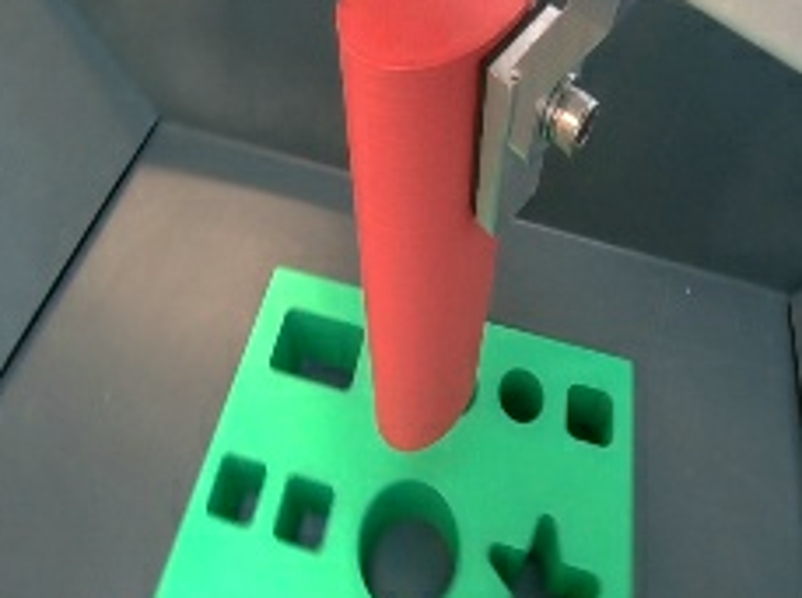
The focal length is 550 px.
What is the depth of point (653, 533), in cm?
32.8
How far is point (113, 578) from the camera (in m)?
0.316
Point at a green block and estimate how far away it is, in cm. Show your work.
Location: (313, 557)
Edges: (197, 486), (632, 486)
Apparent span = 632 − 197 = 435 px
Actual span ≈ 23.3 cm
Distance = focal length × actual span / apparent span = 550 × 23.3 / 435 = 29.5 cm
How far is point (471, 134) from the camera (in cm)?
12.0
